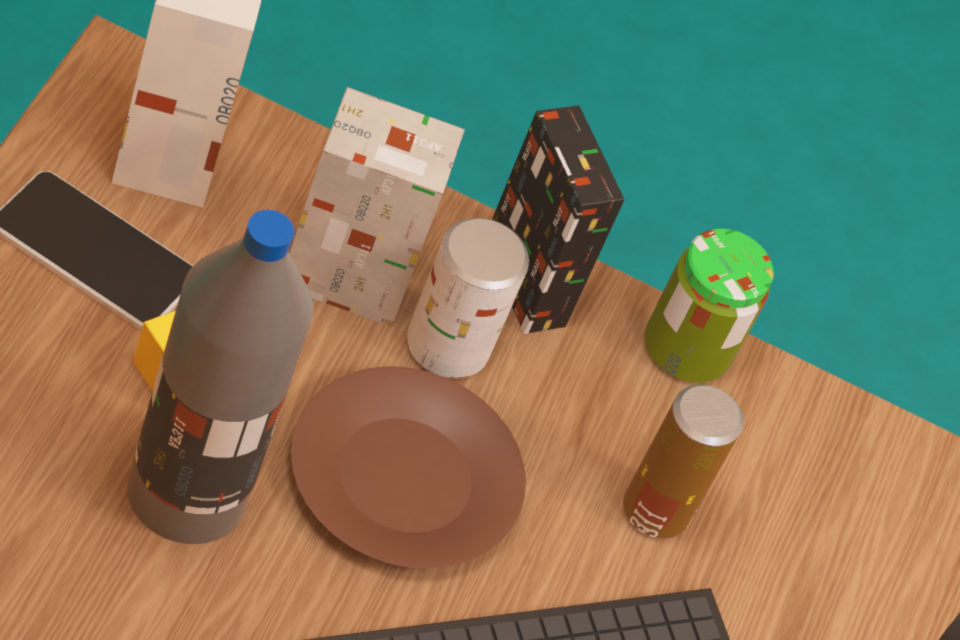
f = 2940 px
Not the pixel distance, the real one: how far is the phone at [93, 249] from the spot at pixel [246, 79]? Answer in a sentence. The segment joining the phone at [93, 249] and the spot at pixel [246, 79] has a length of 123 centimetres.
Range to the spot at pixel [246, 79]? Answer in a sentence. The spot at pixel [246, 79] has a depth from the camera of 342 centimetres.
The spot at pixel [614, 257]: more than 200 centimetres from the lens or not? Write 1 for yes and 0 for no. 1
